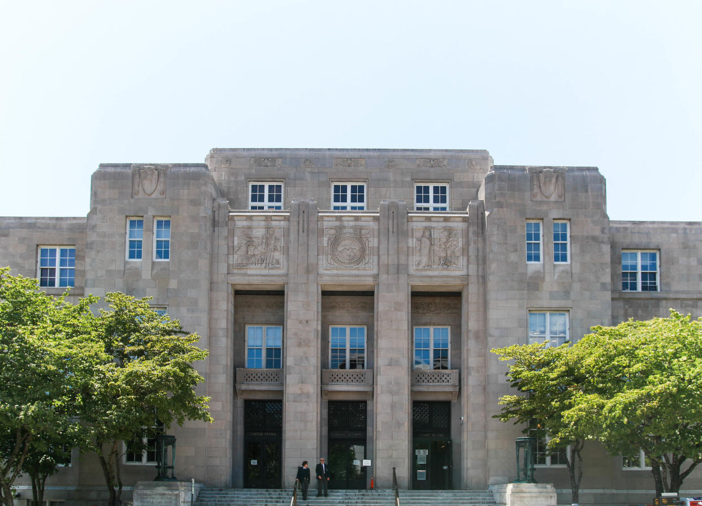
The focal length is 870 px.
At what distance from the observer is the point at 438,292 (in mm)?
38688

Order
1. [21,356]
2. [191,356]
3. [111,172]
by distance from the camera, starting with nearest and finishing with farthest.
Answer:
[21,356], [191,356], [111,172]

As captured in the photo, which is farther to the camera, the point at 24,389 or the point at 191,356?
the point at 191,356

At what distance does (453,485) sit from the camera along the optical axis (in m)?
37.6

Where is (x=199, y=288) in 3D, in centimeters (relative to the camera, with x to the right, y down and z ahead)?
(-629, 148, 3622)

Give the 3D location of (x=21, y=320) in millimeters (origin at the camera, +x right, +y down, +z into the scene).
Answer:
(-10562, 2172, 27969)

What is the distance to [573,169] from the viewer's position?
37.6 meters

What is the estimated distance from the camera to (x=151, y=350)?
104ft

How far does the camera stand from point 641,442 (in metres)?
30.0

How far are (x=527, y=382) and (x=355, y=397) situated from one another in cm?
830

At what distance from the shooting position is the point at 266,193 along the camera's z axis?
4128 centimetres

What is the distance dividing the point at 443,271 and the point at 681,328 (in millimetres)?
10567

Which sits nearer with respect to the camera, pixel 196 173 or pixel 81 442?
pixel 81 442

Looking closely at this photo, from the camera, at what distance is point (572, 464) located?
33.2 m

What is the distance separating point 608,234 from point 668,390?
1089 centimetres

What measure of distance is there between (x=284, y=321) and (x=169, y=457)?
7.16m

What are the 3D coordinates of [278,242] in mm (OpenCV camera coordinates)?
(-3045, -430, 36906)

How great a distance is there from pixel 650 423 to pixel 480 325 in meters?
9.17

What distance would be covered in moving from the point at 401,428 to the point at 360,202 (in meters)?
11.2

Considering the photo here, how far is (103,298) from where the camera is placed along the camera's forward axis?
36.0 metres

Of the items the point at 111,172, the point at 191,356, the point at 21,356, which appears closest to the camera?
the point at 21,356

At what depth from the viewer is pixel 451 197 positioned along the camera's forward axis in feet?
135

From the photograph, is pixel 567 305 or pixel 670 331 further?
pixel 567 305
